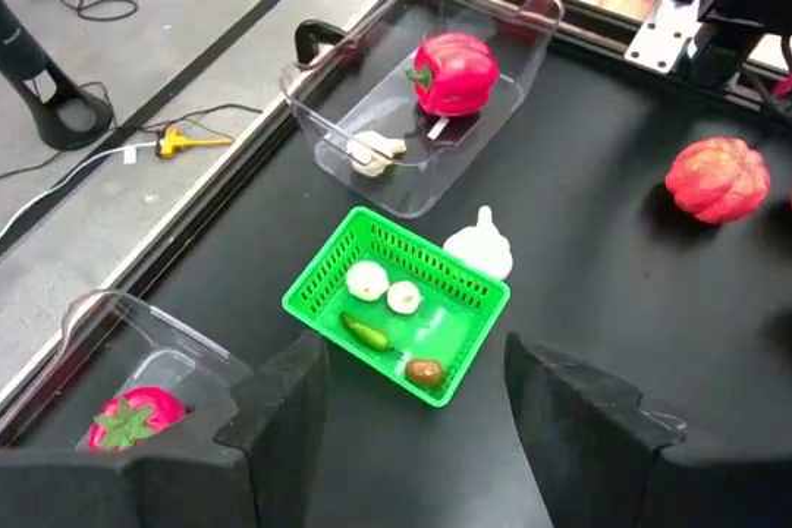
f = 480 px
Someone wants to drag the green basket at pixel [437, 335] to the tomato at pixel [147, 409]. Do they drag it right or left in the picture?
(A) right
(B) left
(B)
Moving right, would the small red fruit at pixel [717, 181] be retreating from the gripper?
(A) No
(B) Yes
(B)
In the displayed image, does the green basket at pixel [437, 335] lie down or up relative to the small red fruit at pixel [717, 181]?
(A) down
(B) up
(A)
To drag the small red fruit at pixel [717, 181] across to the tomato at pixel [147, 409], does it go up or down in the image?
(A) down
(B) up
(A)
Would a 200 mm forward shift leave the gripper's fingertips beyond the green basket at pixel [437, 335]?
(A) No
(B) Yes
(A)
